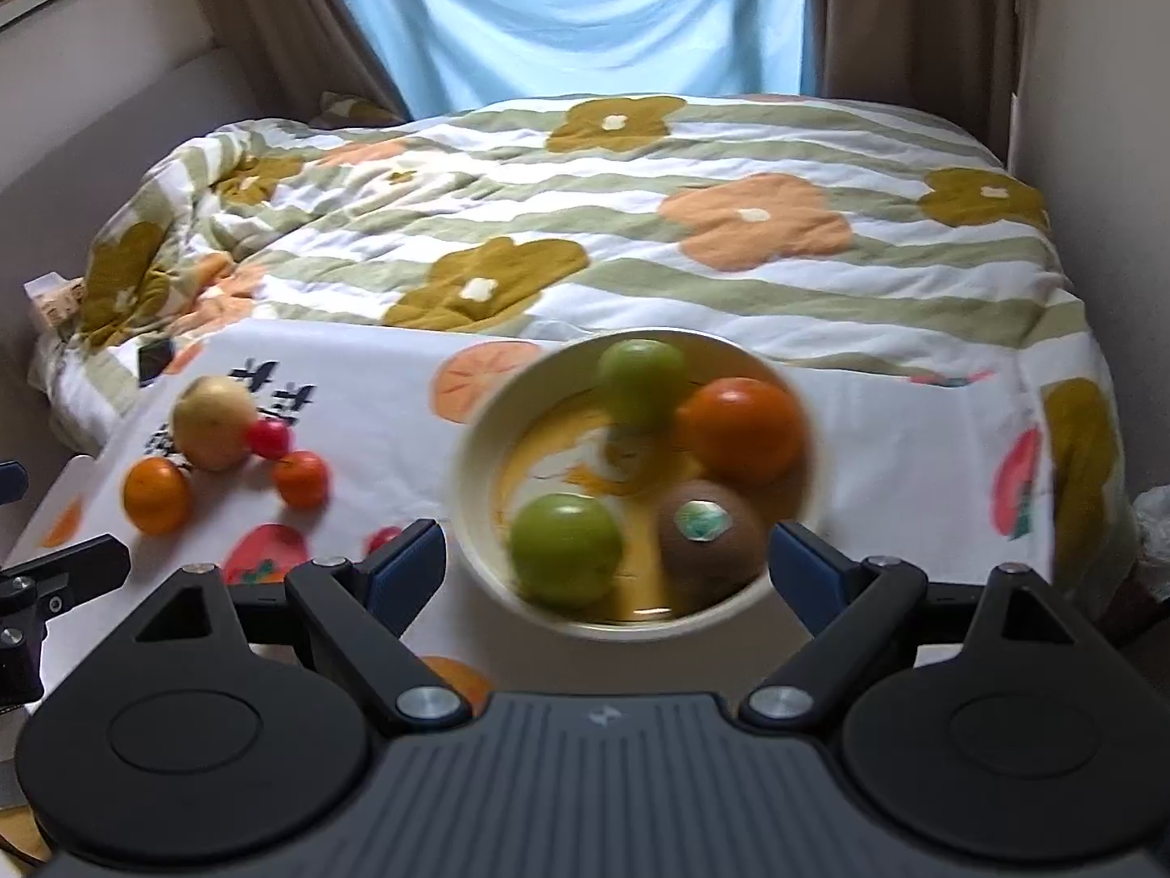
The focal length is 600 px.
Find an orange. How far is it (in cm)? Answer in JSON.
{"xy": [744, 427], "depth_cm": 29.1}
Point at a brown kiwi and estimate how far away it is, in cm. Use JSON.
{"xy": [708, 529], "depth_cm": 25.9}
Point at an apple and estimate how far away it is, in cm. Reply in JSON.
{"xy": [564, 540], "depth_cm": 25.6}
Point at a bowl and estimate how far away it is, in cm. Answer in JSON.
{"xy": [560, 376], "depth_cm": 37.6}
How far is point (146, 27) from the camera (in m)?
1.123
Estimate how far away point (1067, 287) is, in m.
0.628
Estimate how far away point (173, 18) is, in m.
1.202
